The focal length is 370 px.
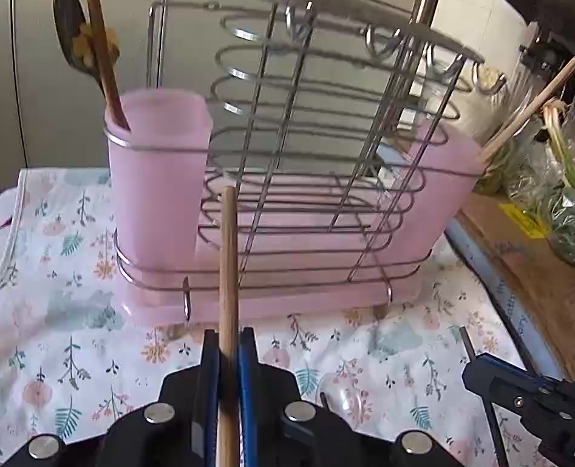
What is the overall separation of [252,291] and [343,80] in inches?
37.80

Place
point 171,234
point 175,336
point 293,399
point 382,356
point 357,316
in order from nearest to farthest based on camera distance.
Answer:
point 293,399
point 171,234
point 175,336
point 382,356
point 357,316

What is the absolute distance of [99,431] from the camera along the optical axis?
196mm

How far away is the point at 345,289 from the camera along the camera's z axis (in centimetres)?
30.8

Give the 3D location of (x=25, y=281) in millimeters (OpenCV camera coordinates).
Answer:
(-212, 38, 250)

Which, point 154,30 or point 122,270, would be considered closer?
point 122,270

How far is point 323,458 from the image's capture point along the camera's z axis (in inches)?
2.51

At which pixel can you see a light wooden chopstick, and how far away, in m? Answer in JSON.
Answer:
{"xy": [230, 259], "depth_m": 0.138}

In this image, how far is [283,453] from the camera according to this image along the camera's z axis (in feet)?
0.225

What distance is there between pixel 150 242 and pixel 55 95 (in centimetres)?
85.5

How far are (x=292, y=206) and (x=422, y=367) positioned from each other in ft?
0.626

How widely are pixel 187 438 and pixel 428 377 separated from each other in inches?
11.13

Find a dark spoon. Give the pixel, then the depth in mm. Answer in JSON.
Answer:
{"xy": [72, 28], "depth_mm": 140}

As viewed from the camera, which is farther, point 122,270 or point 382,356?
point 382,356

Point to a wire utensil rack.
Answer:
(312, 138)

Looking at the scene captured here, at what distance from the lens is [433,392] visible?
0.943 feet

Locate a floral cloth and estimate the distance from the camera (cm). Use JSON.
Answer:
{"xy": [63, 271], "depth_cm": 27.7}

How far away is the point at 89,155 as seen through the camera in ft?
3.139

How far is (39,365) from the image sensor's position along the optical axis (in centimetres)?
21.1

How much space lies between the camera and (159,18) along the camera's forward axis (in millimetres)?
780

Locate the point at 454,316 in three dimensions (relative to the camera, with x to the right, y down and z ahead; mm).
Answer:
(179, 85, 362)
